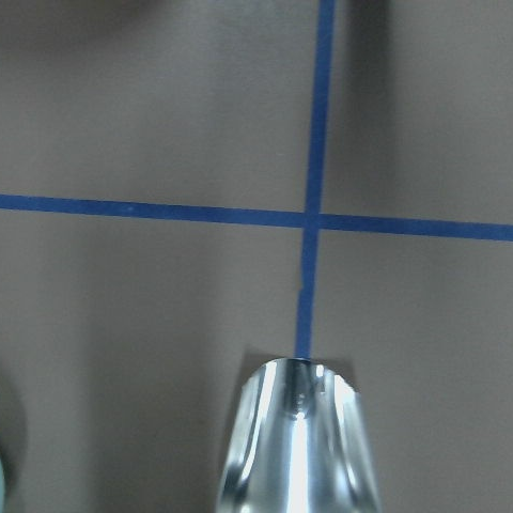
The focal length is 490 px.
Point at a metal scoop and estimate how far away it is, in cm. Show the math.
Location: (298, 459)
Endpoints: (232, 435), (366, 435)
Size in pixels = 366 − 232 = 134 px
Physical size ≈ 8.3 cm
Distance from the camera = focal length × physical size ÷ size in pixels = 490 × 8.3 ÷ 134 = 30.4 cm
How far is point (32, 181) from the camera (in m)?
0.338
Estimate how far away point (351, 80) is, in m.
0.312
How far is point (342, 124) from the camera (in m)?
0.314
